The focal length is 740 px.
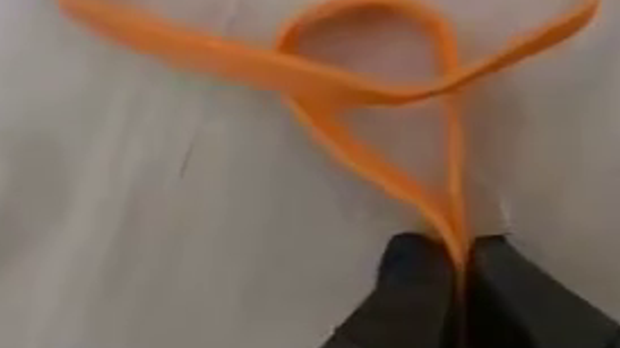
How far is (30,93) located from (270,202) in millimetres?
30

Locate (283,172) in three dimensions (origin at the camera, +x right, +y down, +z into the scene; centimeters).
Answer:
(-0.3, 0.0, 8.5)

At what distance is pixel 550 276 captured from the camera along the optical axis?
0.082 meters

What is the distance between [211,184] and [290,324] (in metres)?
0.019

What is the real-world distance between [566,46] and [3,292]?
7.0cm

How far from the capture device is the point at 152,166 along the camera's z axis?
0.086 metres

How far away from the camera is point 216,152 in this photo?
8.5 centimetres

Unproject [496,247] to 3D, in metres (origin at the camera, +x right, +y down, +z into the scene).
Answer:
(0.021, 0.008, 0.082)

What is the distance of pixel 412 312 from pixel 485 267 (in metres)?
0.010

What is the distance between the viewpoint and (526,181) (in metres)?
0.080

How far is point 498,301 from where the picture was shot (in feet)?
0.259

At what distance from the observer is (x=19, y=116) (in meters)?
0.086

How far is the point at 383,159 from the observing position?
0.084 metres

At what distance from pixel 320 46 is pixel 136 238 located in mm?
30

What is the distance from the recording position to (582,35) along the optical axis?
7.6cm

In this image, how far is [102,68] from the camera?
0.278 feet

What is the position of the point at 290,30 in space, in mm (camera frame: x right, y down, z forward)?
(-2, -16, 84)
